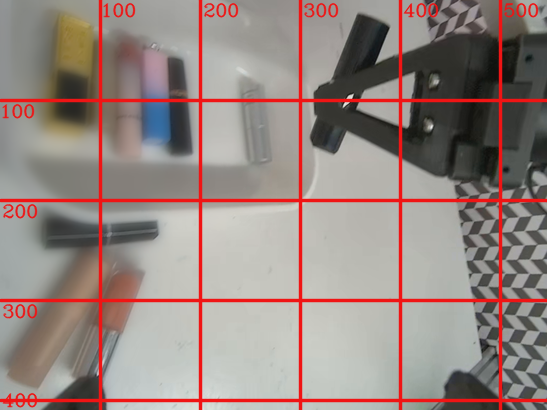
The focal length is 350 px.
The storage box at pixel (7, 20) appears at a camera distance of 8.2 inches.
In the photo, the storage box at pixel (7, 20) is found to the left of the gripper.
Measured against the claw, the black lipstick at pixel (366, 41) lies right.
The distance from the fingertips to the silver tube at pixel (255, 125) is 11.9 inches.
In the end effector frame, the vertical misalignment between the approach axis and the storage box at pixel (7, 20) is 2.9 inches up.
